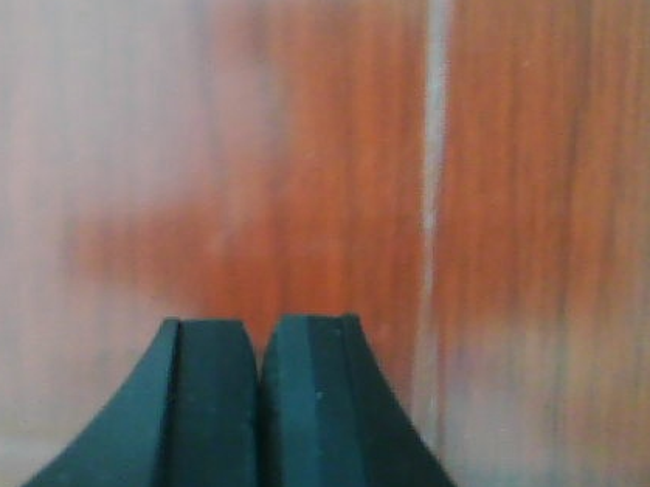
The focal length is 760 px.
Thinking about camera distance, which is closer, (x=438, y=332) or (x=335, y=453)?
(x=335, y=453)

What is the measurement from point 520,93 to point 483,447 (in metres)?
0.072

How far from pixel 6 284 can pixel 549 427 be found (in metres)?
0.112

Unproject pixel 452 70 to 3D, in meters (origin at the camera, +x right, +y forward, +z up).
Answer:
(0.024, 0.144, 0.032)

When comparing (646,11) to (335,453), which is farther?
(646,11)

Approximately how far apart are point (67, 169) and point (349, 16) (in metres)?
0.061

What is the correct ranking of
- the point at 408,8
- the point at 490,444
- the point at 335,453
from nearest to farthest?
the point at 335,453 < the point at 408,8 < the point at 490,444

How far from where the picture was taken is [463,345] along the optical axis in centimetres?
15.8

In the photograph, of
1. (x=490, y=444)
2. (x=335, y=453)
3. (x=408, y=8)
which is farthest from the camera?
(x=490, y=444)

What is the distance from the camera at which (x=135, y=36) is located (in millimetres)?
138

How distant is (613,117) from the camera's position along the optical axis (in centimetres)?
14.6

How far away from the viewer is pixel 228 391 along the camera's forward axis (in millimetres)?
95

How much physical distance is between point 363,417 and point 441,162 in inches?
2.81

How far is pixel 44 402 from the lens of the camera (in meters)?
0.159

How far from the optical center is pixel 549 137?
0.482ft

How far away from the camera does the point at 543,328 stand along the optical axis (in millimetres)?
157

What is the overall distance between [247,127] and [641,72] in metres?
0.073

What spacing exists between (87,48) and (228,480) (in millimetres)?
91

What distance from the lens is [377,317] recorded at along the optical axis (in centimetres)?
15.6

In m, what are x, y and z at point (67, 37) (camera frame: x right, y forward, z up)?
(-0.048, 0.138, 0.038)

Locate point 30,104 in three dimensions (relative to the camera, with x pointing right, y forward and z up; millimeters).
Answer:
(-56, 141, 26)

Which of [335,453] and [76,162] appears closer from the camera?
[335,453]

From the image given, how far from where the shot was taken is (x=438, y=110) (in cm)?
14.6
